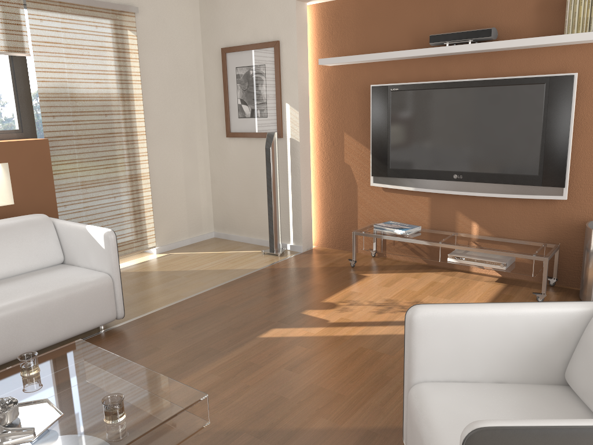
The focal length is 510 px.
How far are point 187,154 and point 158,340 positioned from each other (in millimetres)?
2597

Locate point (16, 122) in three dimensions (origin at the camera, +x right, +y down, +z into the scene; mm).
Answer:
(-2276, -812, 4175)

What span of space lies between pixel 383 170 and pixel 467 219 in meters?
0.83

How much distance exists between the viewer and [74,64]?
4.24 m

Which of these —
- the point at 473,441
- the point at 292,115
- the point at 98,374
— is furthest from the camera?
the point at 292,115

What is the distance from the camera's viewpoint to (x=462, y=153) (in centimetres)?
407

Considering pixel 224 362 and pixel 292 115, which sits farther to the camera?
pixel 292 115

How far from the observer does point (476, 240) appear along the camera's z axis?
13.0 feet

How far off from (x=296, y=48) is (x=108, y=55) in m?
1.65

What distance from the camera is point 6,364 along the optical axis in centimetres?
292

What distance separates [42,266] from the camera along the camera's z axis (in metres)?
3.47

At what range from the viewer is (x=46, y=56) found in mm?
4046

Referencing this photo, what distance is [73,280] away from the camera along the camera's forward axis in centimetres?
317

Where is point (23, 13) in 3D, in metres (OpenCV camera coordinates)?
(-2.06, -1.58, 3.88)

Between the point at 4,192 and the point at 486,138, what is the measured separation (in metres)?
3.73

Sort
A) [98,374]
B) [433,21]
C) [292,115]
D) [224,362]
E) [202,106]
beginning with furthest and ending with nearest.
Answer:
[202,106]
[292,115]
[433,21]
[224,362]
[98,374]

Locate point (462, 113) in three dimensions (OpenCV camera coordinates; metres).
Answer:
(1.30, -0.85, 4.01)

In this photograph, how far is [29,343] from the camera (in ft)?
9.44

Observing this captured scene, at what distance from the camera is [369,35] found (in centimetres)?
445

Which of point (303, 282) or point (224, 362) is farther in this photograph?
point (303, 282)

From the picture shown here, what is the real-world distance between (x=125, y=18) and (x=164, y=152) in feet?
4.12

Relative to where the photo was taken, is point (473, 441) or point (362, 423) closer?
point (473, 441)

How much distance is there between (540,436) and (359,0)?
4076mm
